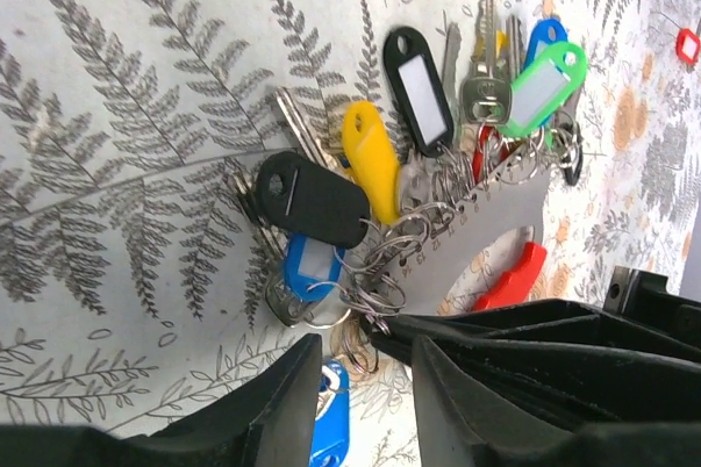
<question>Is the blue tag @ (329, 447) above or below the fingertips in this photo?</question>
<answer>In the photo, the blue tag @ (329, 447) is below the fingertips.</answer>
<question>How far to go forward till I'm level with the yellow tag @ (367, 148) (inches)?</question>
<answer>Still 2.0 inches.</answer>
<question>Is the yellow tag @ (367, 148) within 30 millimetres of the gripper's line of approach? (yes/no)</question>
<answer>No.</answer>
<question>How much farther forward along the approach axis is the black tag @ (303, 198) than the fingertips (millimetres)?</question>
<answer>24 millimetres or so.</answer>
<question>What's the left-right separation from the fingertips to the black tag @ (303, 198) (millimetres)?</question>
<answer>It comes to 17 millimetres to the left.</answer>
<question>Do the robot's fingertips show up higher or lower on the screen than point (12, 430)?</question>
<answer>The robot's fingertips are higher in the image.</answer>
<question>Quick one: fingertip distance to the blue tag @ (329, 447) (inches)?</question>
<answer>approx 2.0 inches</answer>
